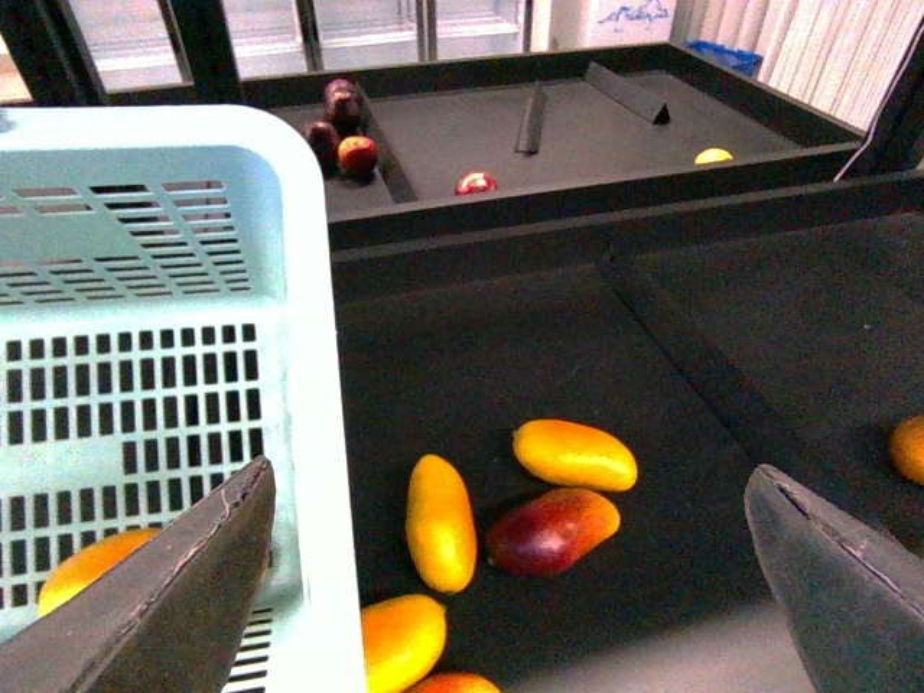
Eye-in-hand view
* **the mango at (550, 533) maximum length:** 12.1 cm
* **camera range to the mango at (550, 533):** 48.9 cm
* **line length the mango at (550, 533) to the basket at (168, 345):** 33.7 cm
* **the mango at (550, 533) width (real):** 6.2 cm
